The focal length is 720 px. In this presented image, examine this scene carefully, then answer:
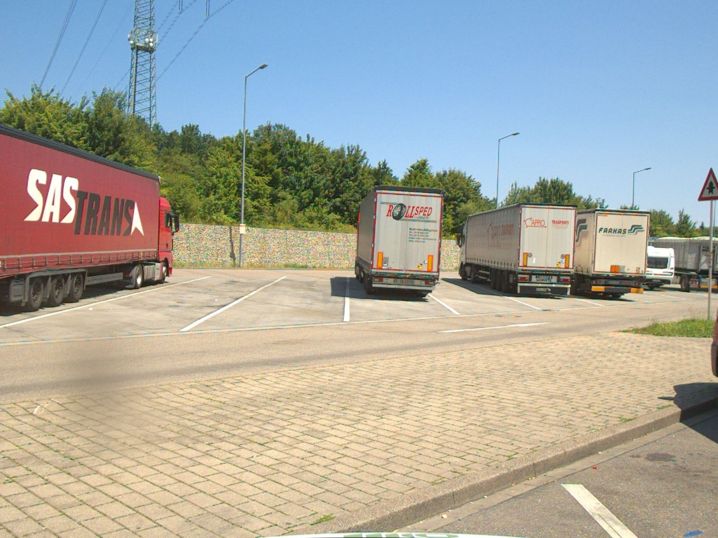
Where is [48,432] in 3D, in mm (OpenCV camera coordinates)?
(-2486, 1249, 5821)

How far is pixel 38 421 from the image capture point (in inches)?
235

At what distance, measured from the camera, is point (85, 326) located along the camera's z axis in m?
15.5

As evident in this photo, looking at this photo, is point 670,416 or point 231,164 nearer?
point 670,416

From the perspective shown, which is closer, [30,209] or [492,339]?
[492,339]

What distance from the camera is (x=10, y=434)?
5607mm

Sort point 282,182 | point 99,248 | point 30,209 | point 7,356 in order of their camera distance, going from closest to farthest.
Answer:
point 7,356 < point 30,209 < point 99,248 < point 282,182

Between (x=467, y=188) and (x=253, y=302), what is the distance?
5115 cm

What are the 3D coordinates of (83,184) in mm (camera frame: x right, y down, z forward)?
(-7647, -2230, 20150)

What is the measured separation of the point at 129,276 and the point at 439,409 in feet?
67.1

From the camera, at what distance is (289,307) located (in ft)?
72.4

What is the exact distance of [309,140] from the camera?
59617 mm

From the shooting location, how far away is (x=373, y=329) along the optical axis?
16.6m

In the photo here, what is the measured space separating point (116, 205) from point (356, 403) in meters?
17.9

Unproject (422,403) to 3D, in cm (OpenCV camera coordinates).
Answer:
(64, 129, 728)

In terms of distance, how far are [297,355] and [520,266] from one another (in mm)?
22254

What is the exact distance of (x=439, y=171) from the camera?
242 feet

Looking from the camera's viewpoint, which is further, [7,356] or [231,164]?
[231,164]

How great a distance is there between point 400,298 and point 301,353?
16.0 m

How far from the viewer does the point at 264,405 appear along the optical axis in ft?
22.9

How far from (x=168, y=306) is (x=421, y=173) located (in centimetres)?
5130

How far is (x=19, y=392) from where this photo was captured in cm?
791

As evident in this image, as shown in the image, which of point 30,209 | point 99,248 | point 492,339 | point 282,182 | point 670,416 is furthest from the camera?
point 282,182
